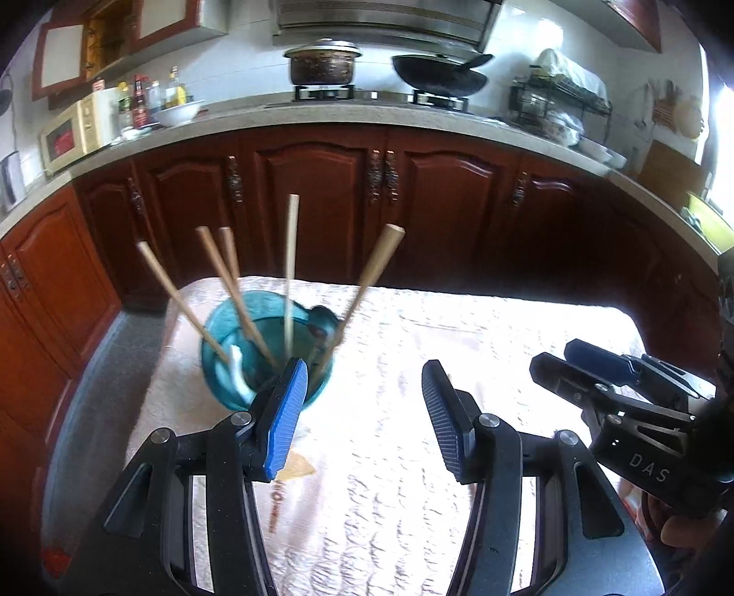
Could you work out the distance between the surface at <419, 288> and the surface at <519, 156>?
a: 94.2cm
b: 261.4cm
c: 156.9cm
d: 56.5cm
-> d
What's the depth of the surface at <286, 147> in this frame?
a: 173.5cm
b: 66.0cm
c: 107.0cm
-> b
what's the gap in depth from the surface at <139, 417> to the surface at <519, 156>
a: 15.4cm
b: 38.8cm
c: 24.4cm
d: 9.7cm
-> b
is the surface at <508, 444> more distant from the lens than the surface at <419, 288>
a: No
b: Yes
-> a
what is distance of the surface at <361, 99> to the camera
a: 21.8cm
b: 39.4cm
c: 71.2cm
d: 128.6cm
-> c
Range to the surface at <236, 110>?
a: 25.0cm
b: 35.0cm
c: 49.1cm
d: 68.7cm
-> d
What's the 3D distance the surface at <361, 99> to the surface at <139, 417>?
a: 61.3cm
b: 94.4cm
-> b
